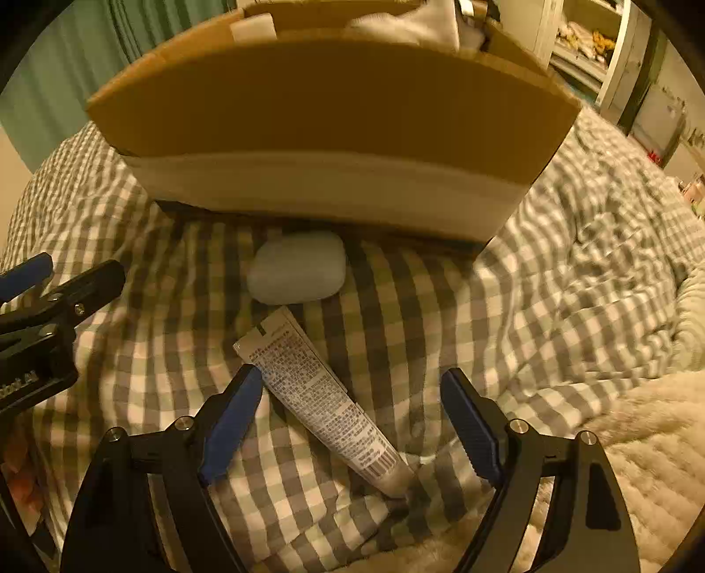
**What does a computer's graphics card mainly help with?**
Drawing images on the screen

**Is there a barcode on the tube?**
Yes, near one end

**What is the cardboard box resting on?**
A checked cloth

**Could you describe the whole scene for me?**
A robot gripper's dark fingers reach over a rumpled checked cloth, where a white tube covered in small print lies near a smooth, pale rounded object. Behind them is an open cardboard box with a few things inside. A green curtain and some shelves can be seen in the background.

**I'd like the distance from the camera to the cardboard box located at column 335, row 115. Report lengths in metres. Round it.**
0.07

